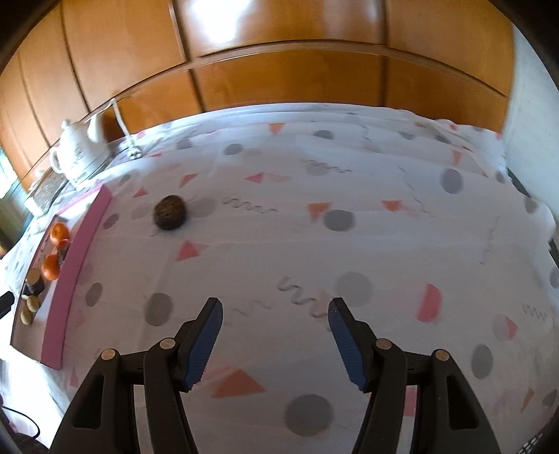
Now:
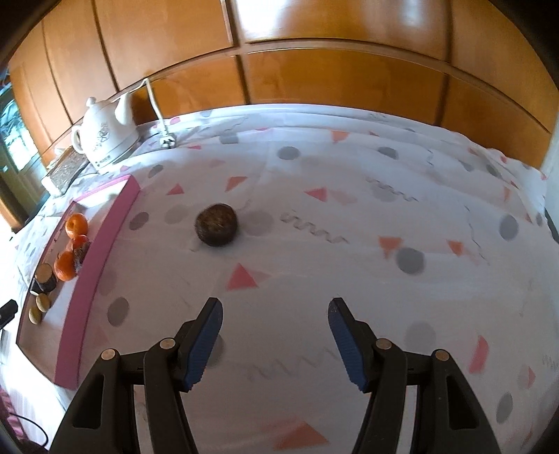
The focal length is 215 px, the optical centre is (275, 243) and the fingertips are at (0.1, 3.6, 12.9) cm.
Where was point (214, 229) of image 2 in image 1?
[165, 214]
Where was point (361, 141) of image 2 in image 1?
[298, 129]
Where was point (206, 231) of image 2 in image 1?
[160, 217]
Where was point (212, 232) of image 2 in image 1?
[164, 217]
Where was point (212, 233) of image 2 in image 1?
[164, 218]
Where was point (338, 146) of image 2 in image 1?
[278, 137]
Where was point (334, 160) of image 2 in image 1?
[273, 148]
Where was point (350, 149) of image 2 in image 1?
[288, 137]
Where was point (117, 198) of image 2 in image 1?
[92, 206]
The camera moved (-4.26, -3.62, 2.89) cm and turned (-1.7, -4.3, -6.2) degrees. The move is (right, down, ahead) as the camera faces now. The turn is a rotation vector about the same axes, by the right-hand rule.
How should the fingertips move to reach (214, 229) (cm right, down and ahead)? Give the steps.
In image 1: (165, 214)
Lens distortion: too large to triangulate
Estimated depth ≈ 18.7 cm
Right of the camera = (x − centre x) × depth ÷ focal length = (214 − 275) × 18.7 ÷ 215 = -5.3 cm
Down from the camera = (y − centre y) × depth ÷ focal length = (229 − 243) × 18.7 ÷ 215 = -1.2 cm
Offset = (right, down, depth) − fingertips = (-5.3, -1.2, 18.7) − (0.1, 3.6, 12.9) = (-5.4, -4.8, 5.8) cm
If I closed now, would that point be between the fingertips? no
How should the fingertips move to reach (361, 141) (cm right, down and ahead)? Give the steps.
In image 1: (298, 129)
Lens distortion: too large to triangulate
Estimated depth ≈ 25.0 cm
Right of the camera ≈ 11.6 cm
Down from the camera ≈ -13.9 cm
Offset = (right, down, depth) − fingertips = (11.6, -13.9, 25.0) − (0.1, 3.6, 12.9) = (11.5, -17.5, 12.1) cm
If I closed now, would that point be between the fingertips? no
